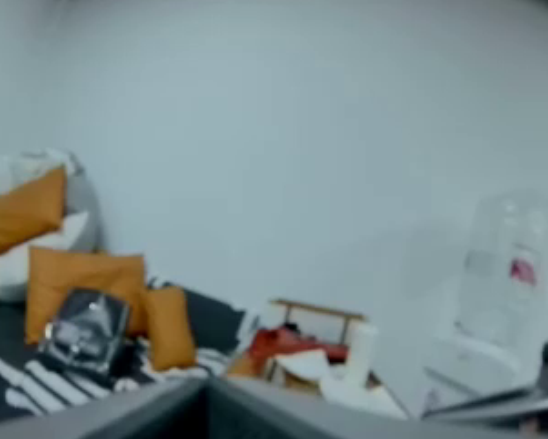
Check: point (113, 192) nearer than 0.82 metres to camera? no
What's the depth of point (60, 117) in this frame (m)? 1.43 metres
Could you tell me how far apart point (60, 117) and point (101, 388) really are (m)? 1.72 metres
